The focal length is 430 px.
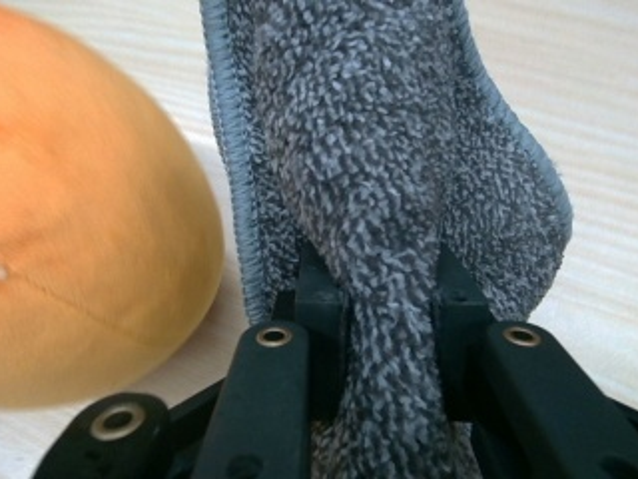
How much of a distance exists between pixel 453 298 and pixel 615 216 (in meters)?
0.194

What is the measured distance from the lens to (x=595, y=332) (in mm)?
191

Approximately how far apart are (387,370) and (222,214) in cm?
17.4

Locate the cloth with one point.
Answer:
[381,200]

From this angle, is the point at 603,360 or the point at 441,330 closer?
the point at 441,330

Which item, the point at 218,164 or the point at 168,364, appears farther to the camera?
the point at 218,164

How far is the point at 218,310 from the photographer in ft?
0.671

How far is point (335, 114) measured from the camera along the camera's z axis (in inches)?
3.12

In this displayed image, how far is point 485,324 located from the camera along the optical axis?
0.075 m

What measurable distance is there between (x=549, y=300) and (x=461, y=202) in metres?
0.118

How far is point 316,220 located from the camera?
0.267ft

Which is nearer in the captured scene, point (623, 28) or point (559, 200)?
point (559, 200)

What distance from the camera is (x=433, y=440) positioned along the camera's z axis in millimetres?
69

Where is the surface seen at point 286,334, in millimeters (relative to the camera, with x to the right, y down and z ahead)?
(-5, 16, 72)

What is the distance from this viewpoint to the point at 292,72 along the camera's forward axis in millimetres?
83

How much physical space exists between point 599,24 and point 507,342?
0.322m

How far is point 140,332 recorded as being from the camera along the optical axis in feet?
0.462

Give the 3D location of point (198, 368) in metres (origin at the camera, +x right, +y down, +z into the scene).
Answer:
(-0.053, 0.057, 0.192)
